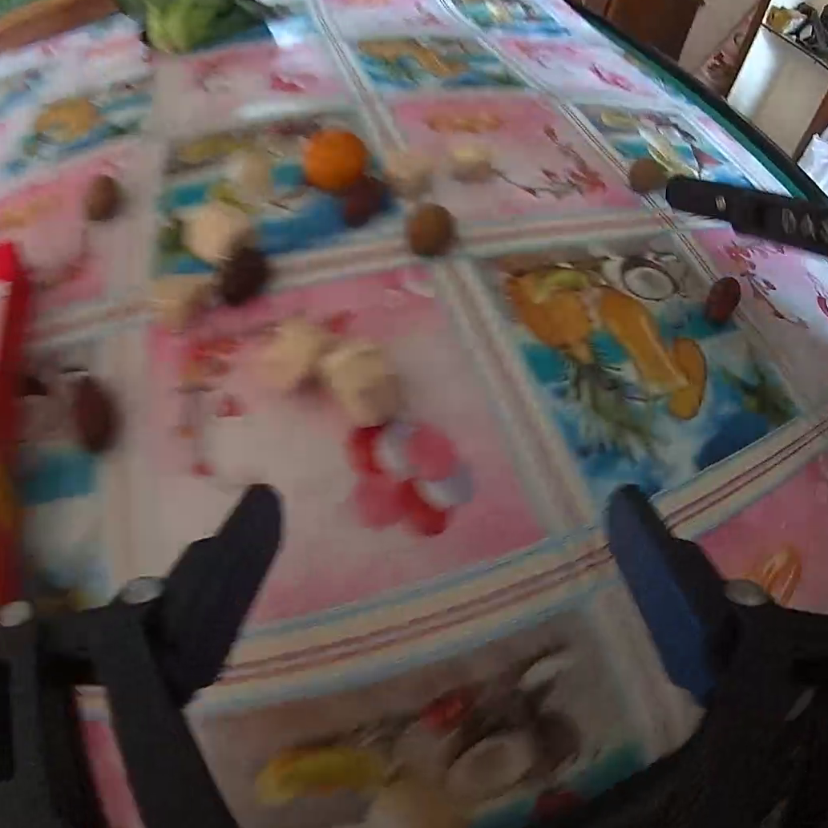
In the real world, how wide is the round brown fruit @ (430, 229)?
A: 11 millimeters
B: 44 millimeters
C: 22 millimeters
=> C
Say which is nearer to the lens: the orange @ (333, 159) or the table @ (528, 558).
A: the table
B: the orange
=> A
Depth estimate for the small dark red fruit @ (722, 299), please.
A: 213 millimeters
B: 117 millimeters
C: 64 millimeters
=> A
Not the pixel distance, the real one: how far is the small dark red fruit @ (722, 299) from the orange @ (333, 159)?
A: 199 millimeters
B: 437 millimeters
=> A
